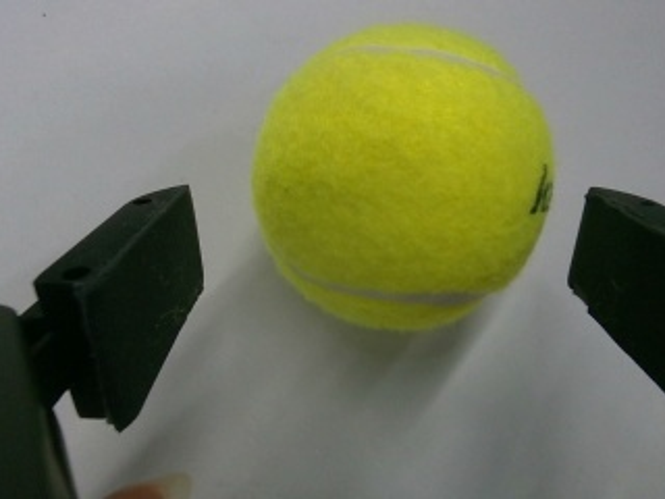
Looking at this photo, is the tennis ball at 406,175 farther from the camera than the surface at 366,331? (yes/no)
no
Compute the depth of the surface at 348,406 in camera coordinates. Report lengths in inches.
approx. 4.5 in
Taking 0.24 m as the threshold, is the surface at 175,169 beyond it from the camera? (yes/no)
no
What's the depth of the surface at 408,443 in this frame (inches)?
approx. 4.4 in
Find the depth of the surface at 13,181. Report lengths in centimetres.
approx. 13.2 cm
